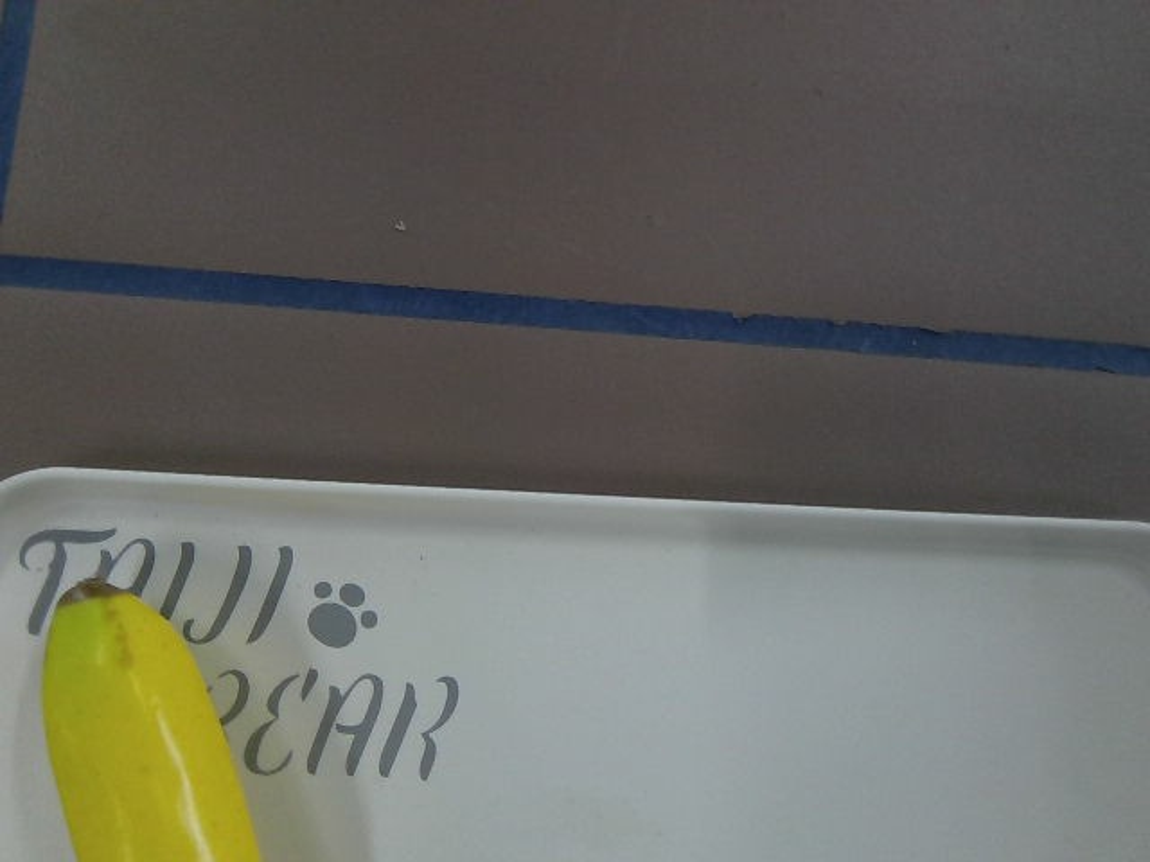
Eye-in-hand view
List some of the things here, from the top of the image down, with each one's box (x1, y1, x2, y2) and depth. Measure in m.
- white tray: [0, 471, 1150, 862]; 0.245 m
- yellow banana: [41, 580, 259, 862]; 0.207 m

